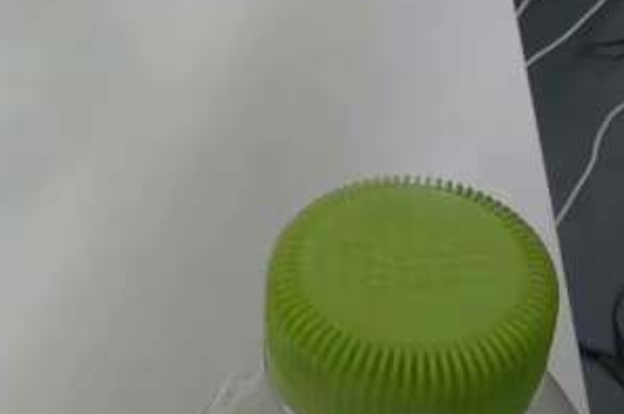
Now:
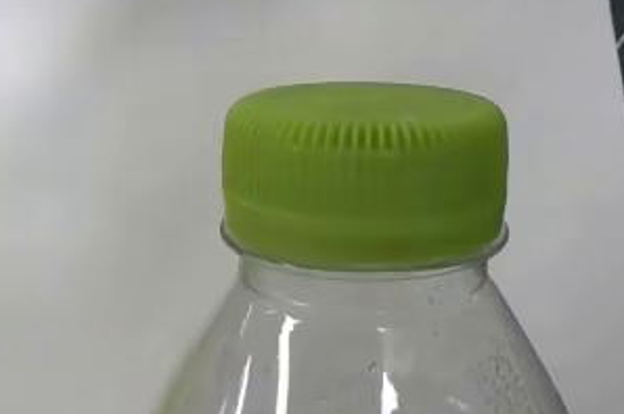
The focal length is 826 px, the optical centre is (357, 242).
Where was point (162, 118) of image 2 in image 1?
[1, 61]
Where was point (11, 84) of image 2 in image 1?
out of view
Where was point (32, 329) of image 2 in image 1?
out of view
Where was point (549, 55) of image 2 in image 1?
out of view
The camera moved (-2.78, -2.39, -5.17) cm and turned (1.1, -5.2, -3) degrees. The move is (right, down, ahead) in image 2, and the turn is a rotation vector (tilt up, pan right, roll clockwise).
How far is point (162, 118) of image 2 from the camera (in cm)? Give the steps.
In image 1: (1, 61)
Lens distortion: small
Corrected for the turn = (1, 61) rotated by (-1.1, 5.2, 3) degrees = (97, 68)
Disparity in x = 97 - 162 = -65 px
Pixels from centre = 97 - 357 = -260 px
Depth = (focal length * move right - pixels from centre * move ahead) / disparity = (826 * (-2.78) - (-260) * (-5.17)) / (-65) = (-2296.28 - 1344.2) / (-65) = -3640.48 / (-65) = 56.0 cm
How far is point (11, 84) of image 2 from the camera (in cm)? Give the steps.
In image 1: out of view, so can't triangulate
Depth ≈ 58.5 cm
